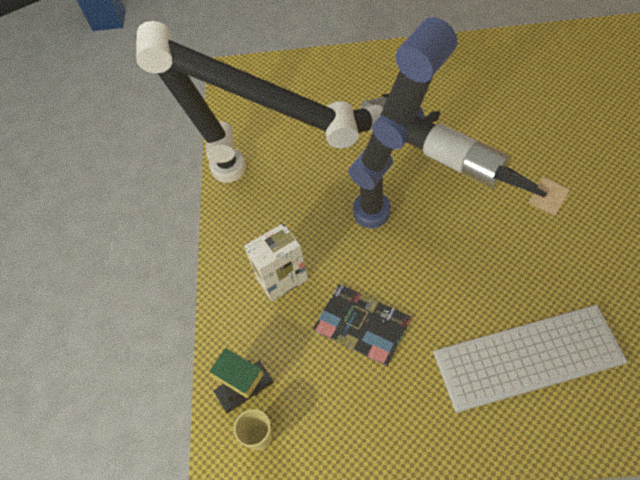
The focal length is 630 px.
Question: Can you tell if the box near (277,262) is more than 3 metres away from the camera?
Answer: nope

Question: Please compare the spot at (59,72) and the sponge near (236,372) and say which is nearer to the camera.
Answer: the sponge near (236,372)

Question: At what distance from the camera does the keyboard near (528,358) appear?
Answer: 1.27 metres

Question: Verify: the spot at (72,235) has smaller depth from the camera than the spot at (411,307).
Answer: nope

